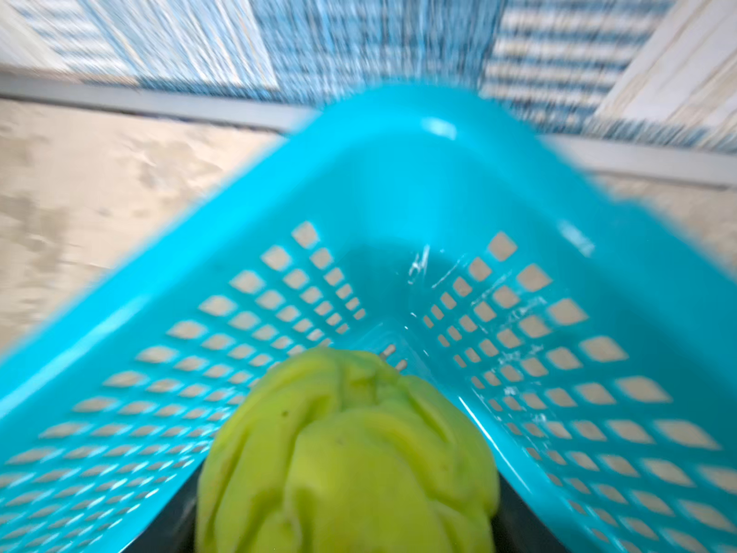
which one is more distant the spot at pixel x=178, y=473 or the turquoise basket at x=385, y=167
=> spot at pixel x=178, y=473
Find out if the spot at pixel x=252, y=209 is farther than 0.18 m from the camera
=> no
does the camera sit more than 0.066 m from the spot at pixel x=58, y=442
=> yes
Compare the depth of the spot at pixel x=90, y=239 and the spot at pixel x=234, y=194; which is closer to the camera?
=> spot at pixel x=234, y=194
